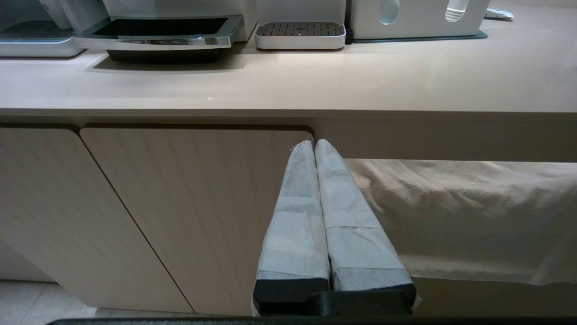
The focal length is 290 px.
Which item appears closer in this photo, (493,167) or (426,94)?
(426,94)

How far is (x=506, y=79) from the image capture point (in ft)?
1.637

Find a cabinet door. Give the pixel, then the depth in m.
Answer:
[180, 208], 0.629 m

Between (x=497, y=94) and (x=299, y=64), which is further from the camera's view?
(x=299, y=64)

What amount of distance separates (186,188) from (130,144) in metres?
0.131

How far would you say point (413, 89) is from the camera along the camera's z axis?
1.581ft

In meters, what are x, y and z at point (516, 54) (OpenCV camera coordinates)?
(0.446, -0.221, 0.572)

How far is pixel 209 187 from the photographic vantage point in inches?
22.62

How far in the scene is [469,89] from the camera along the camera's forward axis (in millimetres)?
477

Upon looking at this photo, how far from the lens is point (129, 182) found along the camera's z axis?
581 millimetres

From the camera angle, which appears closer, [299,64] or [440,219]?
[299,64]

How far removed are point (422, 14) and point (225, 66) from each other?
16.60 inches

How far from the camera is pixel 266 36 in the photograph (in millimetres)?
599

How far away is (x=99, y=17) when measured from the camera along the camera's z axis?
658mm

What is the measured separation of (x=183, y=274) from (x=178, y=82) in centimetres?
58.1

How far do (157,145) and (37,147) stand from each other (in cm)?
23.8

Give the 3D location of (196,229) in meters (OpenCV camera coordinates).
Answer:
(-0.217, 0.147, 0.684)

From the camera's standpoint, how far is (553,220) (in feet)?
2.374
